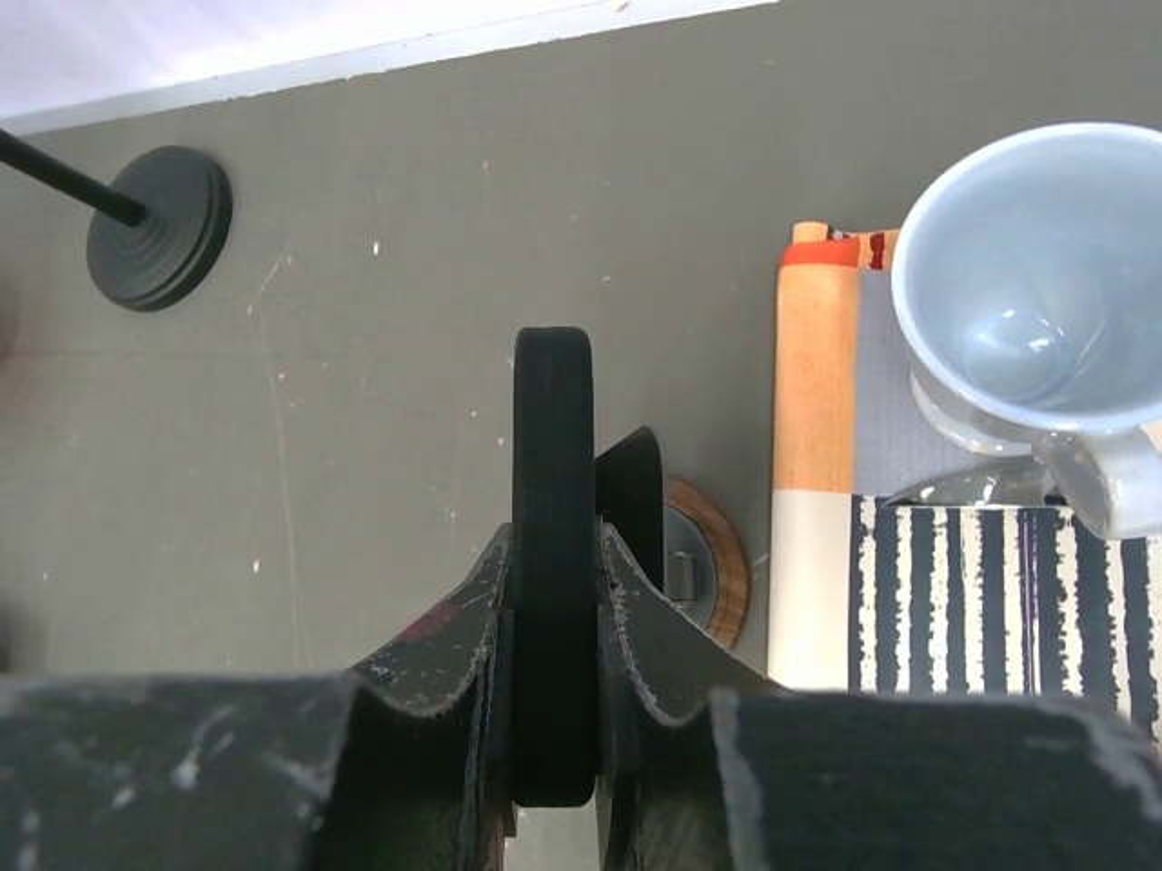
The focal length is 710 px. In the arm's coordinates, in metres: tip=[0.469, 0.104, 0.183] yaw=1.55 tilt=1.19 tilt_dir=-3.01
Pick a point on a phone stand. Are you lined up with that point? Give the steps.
Phone stand: at (164, 227)
Where the gripper would land if lowered straight down: (701, 594)
Error right in the image ≈ -0.322 m
Error up in the image ≈ 0.230 m
Image right, in the arm's axes = (cos(yaw), sin(yaw)) = (cos(1.55), sin(1.55)) = (0.021, 1.000)
Image up, in the arm's axes = (-sin(yaw), cos(yaw)) = (-1.000, 0.021)
Move = error right * image right + error up * image up = -0.322 * (0.021, 1.000) + 0.230 * (-1.000, 0.021) = (-0.237, -0.317) m
Goal = tip + move = (0.469, 0.104) + (-0.237, -0.317) = (0.232, -0.213) m
Distance to move = sqrt((-0.237)^2 + (-0.317)^2) = 0.396 m
Lined up (within 0.02 m)? 0.396 >= 0.02, so no
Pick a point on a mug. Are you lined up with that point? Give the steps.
Mug: at (1035, 309)
Where the gripper would land if lowered straight down: (701, 594)
Error right in the image ≈ 0.127 m
Error up in the image ≈ 0.094 m
Image right, in the arm's axes = (cos(yaw), sin(yaw)) = (cos(1.55), sin(1.55)) = (0.021, 1.000)
Image up, in the arm's axes = (-sin(yaw), cos(yaw)) = (-1.000, 0.021)
Move = error right * image right + error up * image up = 0.127 * (0.021, 1.000) + 0.094 * (-1.000, 0.021) = (-0.091, 0.129) m
Goal = tip + move = (0.469, 0.104) + (-0.091, 0.129) = (0.378, 0.233) m
Distance to move = sqrt((-0.091)^2 + 0.129^2) = 0.158 m
Lined up (within 0.02 m)? 0.158 >= 0.02, so no
